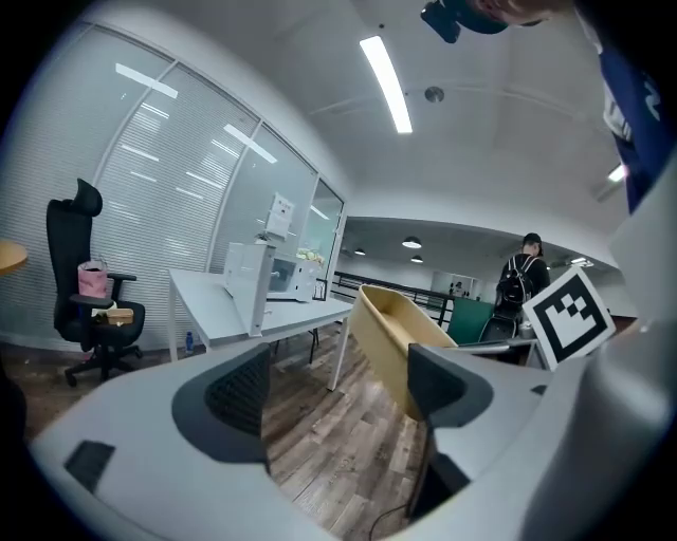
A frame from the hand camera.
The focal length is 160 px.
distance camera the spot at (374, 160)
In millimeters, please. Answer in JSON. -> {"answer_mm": 2983}
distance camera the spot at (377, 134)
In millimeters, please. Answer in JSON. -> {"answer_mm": 2279}
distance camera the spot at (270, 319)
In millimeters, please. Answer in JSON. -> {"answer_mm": 549}
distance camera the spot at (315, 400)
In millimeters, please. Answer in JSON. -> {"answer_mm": 981}
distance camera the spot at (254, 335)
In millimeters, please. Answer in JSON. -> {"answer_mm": 377}
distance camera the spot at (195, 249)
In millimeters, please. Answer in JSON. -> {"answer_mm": 1064}
